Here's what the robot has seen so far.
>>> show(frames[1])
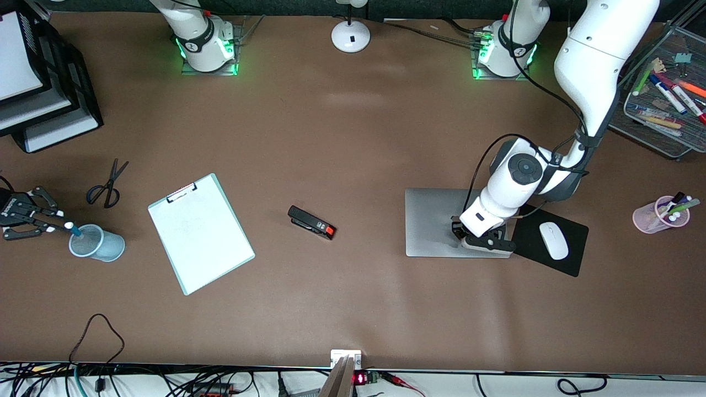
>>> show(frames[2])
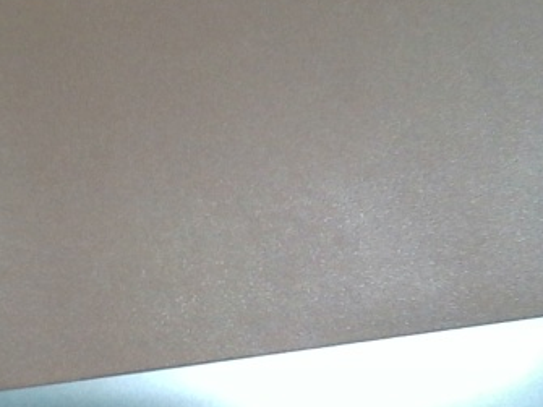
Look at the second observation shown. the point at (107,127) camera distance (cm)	21
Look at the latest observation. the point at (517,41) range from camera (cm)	24
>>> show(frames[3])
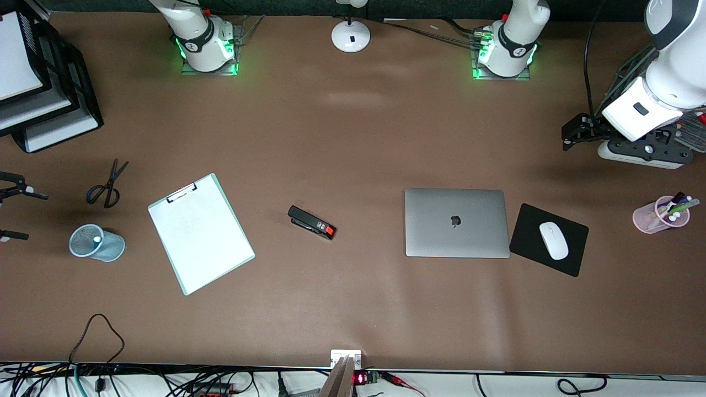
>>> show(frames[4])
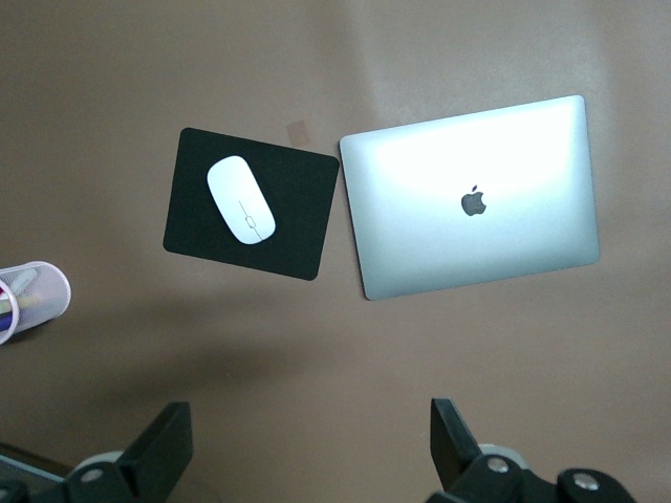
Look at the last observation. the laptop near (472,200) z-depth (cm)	51
